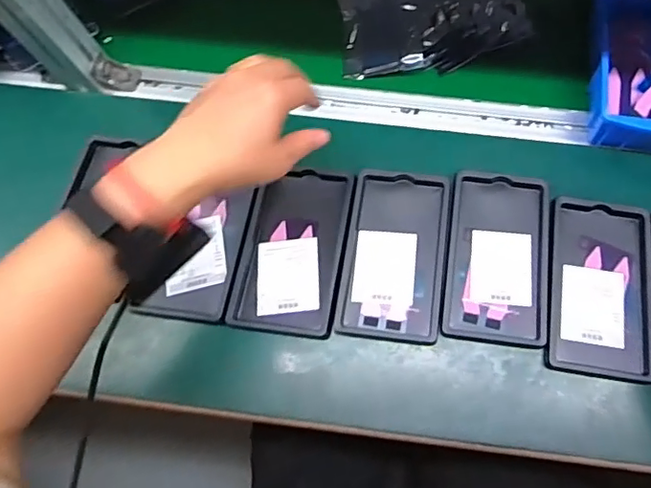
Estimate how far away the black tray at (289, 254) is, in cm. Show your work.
Edges: (304, 170), (276, 333)
Actual span ≈ 15.7 cm
Span in the image = √((304 − 276)² + (333 − 170)²) = 165 px
Focal length ≈ 540 px
Depth = focal length × actual span / span in the image = 540 × 15.7 / 165 = 51.4 cm
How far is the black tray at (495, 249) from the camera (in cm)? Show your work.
Edges: (508, 177), (492, 343)
Actual span ≈ 16.0 cm
Span in the image = √((508 − 492)² + (343 − 177)²) = 167 px
Depth = focal length × actual span / span in the image = 540 × 16.0 / 167 = 51.7 cm
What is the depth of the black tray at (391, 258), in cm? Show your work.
Edges: (404, 173), (385, 340)
Actual span ≈ 15.9 cm
Span in the image = √((404 − 385)² + (340 − 173)²) = 168 px
Depth = focal length × actual span / span in the image = 540 × 15.9 / 168 = 51.1 cm
